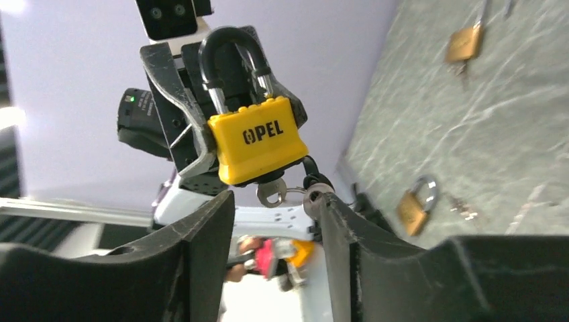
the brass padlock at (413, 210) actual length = 10 cm
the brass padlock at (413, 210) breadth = 6 cm
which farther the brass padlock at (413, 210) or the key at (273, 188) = the brass padlock
